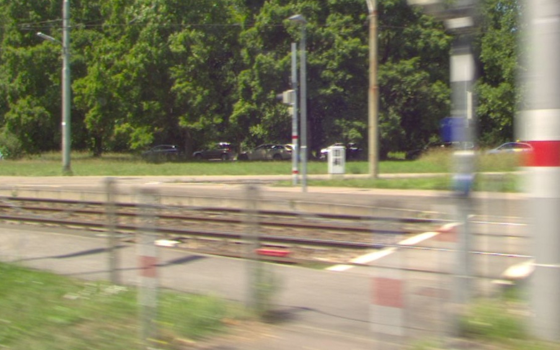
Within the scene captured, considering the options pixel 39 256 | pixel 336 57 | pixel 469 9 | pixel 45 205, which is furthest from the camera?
pixel 336 57

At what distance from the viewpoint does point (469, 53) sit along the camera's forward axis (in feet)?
15.9

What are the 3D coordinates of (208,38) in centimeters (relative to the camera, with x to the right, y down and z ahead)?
(-508, -940, 4377)

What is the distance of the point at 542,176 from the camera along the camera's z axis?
3.93 metres

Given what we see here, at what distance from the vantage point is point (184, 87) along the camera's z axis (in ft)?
133

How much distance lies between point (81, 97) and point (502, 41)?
42622 mm

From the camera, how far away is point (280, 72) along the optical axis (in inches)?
1535

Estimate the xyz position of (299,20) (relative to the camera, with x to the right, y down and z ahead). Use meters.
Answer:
(0.54, -3.98, 16.12)

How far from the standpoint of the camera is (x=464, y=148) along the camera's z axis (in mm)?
4920

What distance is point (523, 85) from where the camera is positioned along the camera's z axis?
5710 centimetres

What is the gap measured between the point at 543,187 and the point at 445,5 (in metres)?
1.96

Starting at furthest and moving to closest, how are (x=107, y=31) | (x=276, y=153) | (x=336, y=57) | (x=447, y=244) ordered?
(x=276, y=153)
(x=107, y=31)
(x=336, y=57)
(x=447, y=244)

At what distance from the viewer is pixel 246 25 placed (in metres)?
42.8

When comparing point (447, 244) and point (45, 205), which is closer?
point (447, 244)

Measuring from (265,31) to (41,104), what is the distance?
17.9 m

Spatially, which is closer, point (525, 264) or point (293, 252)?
point (525, 264)

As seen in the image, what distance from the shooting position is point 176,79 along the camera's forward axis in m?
46.0

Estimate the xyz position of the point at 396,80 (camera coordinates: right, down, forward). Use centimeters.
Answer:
(729, -567, 3729)

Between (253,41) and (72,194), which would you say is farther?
(253,41)

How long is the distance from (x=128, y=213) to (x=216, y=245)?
4453mm

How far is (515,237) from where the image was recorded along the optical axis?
9099 mm

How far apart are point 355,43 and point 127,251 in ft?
106

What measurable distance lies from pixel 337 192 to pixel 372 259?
905cm
